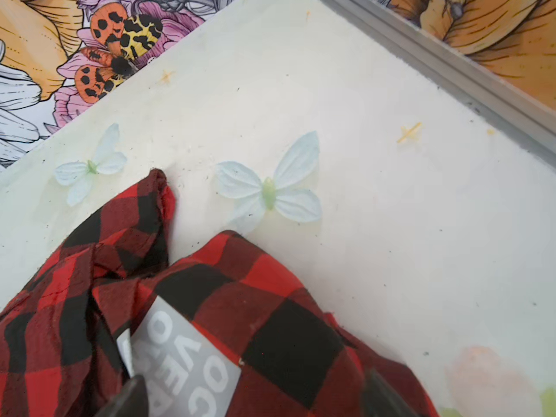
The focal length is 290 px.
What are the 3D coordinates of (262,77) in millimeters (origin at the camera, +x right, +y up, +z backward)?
(-19, 135, -331)

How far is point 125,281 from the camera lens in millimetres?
178

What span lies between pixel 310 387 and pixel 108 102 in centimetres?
42.8

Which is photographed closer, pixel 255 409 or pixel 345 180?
pixel 255 409

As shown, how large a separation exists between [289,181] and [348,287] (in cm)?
9.9

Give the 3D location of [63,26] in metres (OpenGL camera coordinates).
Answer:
(-0.271, 0.214, -0.355)

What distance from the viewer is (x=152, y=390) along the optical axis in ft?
0.471

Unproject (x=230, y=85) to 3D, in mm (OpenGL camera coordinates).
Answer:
(-57, 132, -340)

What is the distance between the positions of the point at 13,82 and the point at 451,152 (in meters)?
0.510

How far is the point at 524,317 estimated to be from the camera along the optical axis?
179 mm

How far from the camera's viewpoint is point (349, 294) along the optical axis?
20.8 centimetres

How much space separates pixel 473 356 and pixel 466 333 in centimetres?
1.2

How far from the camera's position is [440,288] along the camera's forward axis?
196 mm

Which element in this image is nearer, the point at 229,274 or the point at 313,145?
the point at 229,274

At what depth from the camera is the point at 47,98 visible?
395 millimetres

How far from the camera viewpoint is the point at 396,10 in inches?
15.19

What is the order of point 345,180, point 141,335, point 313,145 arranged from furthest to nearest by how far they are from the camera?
point 313,145
point 345,180
point 141,335

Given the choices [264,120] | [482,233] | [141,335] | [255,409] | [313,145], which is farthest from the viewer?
[264,120]

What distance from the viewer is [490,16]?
288 mm

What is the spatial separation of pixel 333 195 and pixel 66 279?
0.703 feet

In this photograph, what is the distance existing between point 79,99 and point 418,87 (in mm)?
447

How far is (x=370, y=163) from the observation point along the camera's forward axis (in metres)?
0.249
